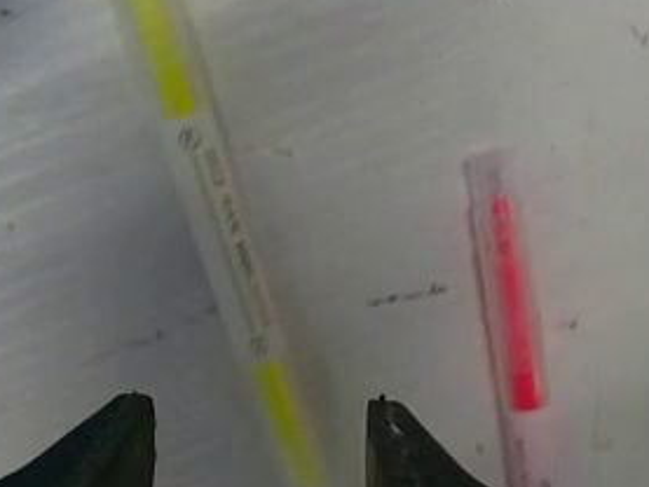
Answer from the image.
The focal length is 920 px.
Query: whats closer to the camera the spot at (582, 303) or the yellow stick seen at (202, 143)
Result: yellow stick seen at (202, 143)
Query: What's the depth of the spot at (71, 92) in this frame in inches? Digits only.
Result: 6.1
Query: Is the pink stick seen at (514, 319) or the spot at (144, 139) the nearer one?
Result: spot at (144, 139)
Query: What's the camera depth reading for the spot at (366, 197) in inches? Digits only.
Result: 6.8
